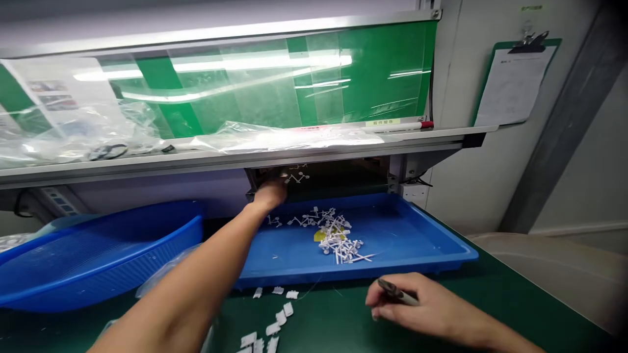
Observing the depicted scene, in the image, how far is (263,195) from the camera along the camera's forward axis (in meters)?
0.374

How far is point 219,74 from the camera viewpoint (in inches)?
16.62

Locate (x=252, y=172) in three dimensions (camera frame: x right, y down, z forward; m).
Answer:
(-0.285, -0.022, 0.656)

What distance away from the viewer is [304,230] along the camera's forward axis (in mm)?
537

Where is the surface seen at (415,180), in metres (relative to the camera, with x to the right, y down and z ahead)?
(0.374, 0.022, 0.610)

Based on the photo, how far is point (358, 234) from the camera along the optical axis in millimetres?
491

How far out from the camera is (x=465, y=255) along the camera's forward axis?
31.4 cm

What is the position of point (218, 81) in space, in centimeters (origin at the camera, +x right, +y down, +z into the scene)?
(-28.1, -34.6, 43.0)

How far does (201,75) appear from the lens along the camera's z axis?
416 millimetres

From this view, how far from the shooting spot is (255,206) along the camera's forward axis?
329mm

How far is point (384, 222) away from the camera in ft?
1.834

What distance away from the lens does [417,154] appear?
0.550m
